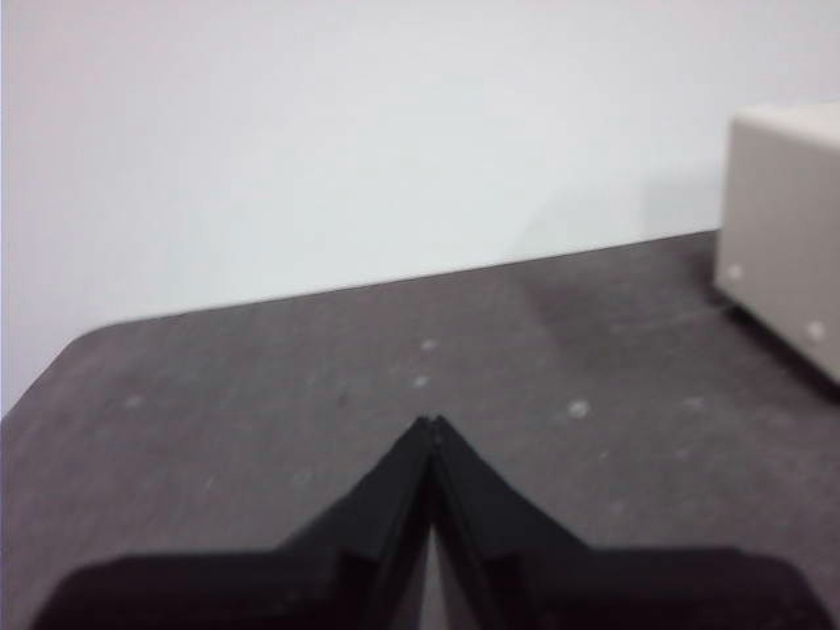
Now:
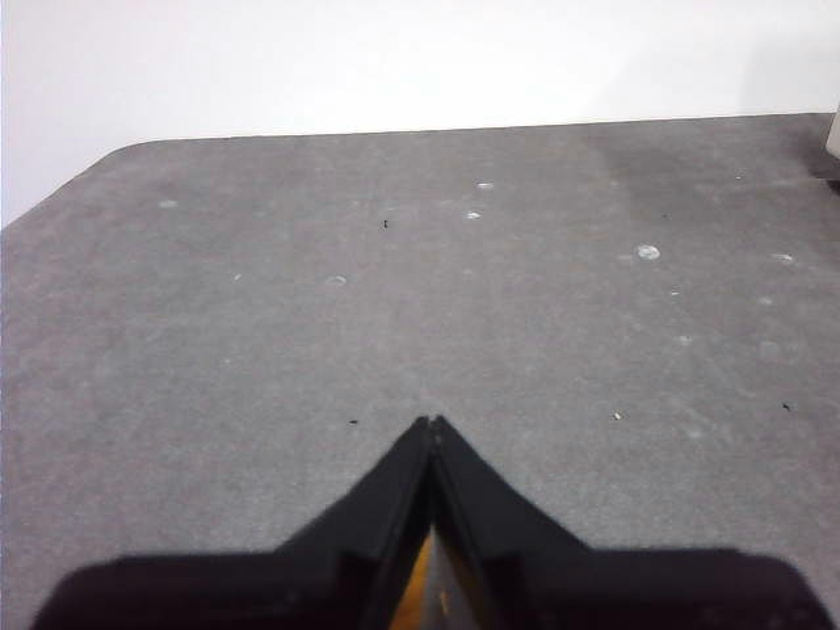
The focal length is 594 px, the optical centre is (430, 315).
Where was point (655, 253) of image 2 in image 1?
[584, 410]
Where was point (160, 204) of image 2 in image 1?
[125, 402]
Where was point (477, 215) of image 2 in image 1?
[424, 382]
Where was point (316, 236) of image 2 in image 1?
[279, 425]
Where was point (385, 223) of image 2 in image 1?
[341, 401]
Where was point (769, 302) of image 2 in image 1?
[685, 455]
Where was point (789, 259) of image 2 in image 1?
[698, 404]
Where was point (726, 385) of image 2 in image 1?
hidden
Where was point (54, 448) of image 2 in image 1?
out of view
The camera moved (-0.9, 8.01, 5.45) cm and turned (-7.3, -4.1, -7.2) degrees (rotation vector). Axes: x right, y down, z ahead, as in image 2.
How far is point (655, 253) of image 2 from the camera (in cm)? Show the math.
In image 1: (584, 410)
Lens distortion: small
Without the rotation = (584, 410) rotated by (7.3, 4.1, 7.2) degrees = (619, 356)
Disparity in y = 356 - 253 = 103 px
Pixels from centre = 356 - 315 = 41 px
Depth = (focal length × move down - pixels from centre × move ahead) / disparity = (594 × 8.01 - 41 × 5.45) / 103 = (4757.94 - 223.45) / 103 = 4534.49 / 103 = 44.0 cm
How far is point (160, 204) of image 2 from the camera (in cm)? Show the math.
In image 1: (125, 402)
Lens distortion: small
Without the rotation = (125, 402) rotated by (7.3, 4.1, 7.2) degrees = (175, 290)
Disparity in y = 290 - 204 = 86 px
Pixels from centre = 290 - 315 = -25 px
Depth = (focal length × move down - pixels from centre × move ahead) / disparity = (594 × 8.01 - (-25) × 5.45) / 86 = (4757.94 - (-136.25)) / 86 = 4894.19 / 86 = 56.9 cm
